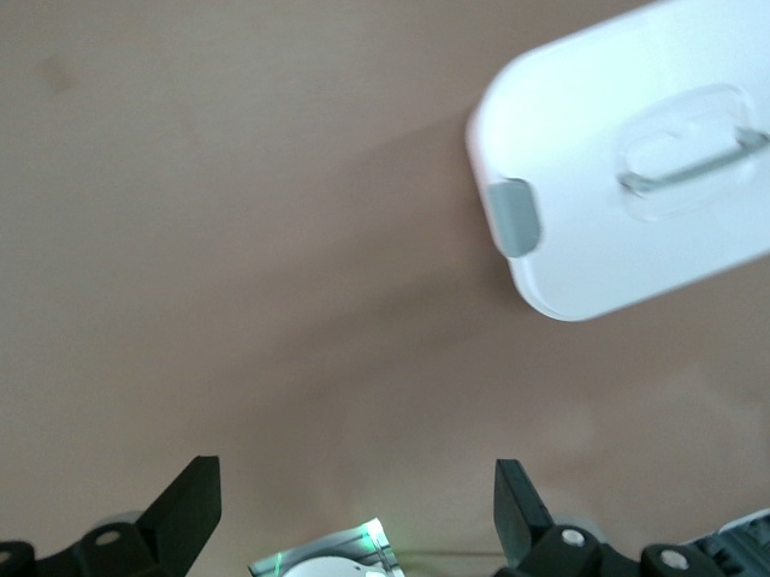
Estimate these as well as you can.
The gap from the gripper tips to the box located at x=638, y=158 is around 36.1 centimetres.
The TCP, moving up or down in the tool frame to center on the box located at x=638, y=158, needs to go 15.6 centimetres up.
